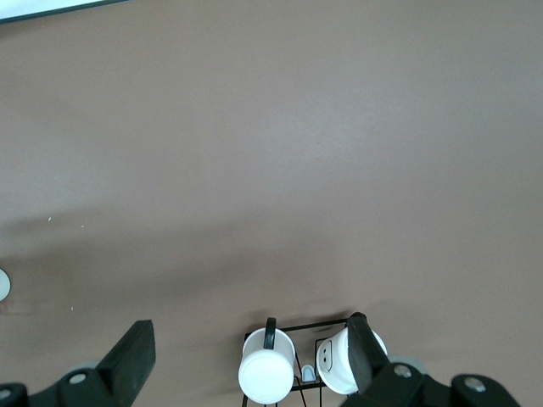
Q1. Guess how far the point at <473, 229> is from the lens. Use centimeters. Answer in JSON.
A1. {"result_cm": 62.4}

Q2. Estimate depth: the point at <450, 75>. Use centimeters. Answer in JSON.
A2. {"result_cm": 59.2}

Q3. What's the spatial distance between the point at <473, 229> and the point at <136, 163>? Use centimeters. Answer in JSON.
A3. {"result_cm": 65.5}

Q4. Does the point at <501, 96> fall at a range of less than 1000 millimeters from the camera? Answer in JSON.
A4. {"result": true}

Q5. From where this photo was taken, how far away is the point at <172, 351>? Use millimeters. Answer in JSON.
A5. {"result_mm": 664}

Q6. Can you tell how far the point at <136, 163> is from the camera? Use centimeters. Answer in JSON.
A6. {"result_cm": 62.0}

